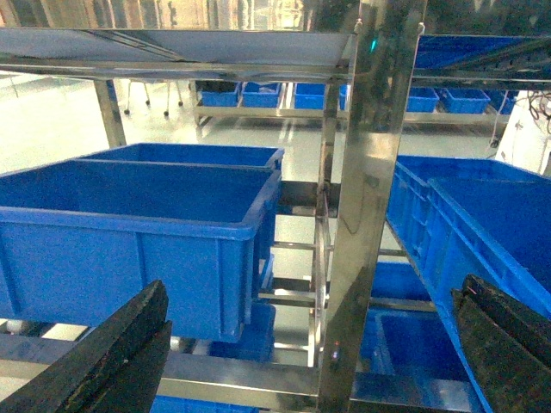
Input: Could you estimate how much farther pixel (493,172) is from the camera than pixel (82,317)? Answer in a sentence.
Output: The extra depth of pixel (493,172) over pixel (82,317) is 534 millimeters.
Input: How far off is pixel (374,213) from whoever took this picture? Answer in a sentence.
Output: Pixel (374,213) is at a depth of 272 millimeters.
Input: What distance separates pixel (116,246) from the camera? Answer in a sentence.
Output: The distance from the camera to pixel (116,246) is 424 millimeters.
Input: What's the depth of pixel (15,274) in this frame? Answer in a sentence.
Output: The camera's distance to pixel (15,274) comes out to 463 millimeters.
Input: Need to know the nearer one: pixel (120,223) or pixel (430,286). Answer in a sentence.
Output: Between pixel (430,286) and pixel (120,223), the nearer to the camera turns out to be pixel (120,223).
